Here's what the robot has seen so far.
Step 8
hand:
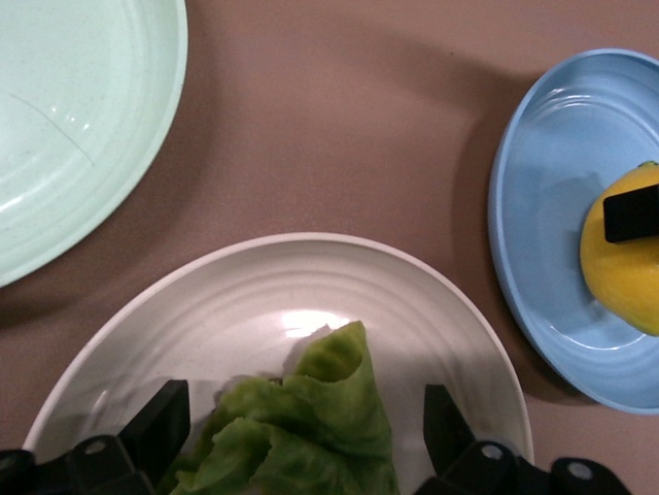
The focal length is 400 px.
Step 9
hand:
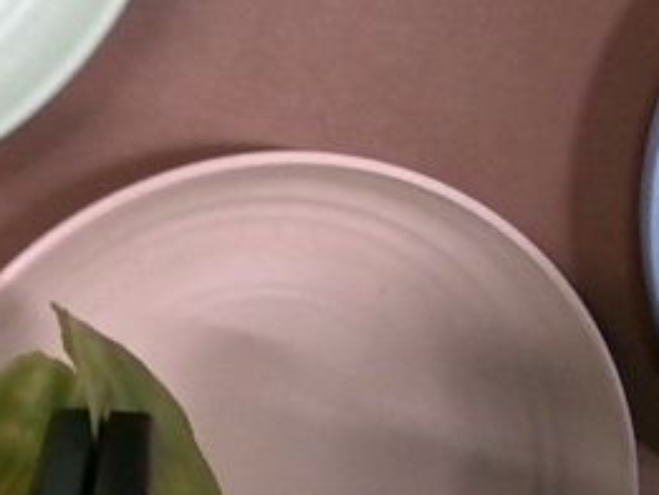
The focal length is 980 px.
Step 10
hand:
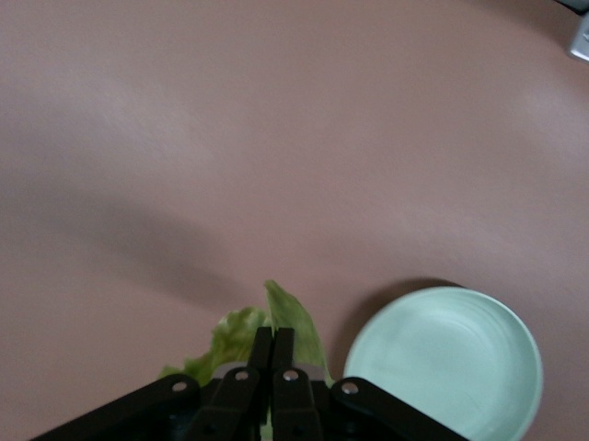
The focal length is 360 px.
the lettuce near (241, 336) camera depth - 16.1 centimetres
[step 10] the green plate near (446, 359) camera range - 37.4 centimetres
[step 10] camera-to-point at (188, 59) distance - 34.1 centimetres
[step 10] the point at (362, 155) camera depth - 35.5 centimetres
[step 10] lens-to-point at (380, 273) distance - 36.7 centimetres
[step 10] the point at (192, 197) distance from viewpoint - 35.4 centimetres
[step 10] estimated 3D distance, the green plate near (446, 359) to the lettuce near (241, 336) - 29.6 centimetres
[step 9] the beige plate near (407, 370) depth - 28.0 centimetres
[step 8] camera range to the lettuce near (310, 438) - 14.3 centimetres
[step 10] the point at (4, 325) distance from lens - 36.2 centimetres
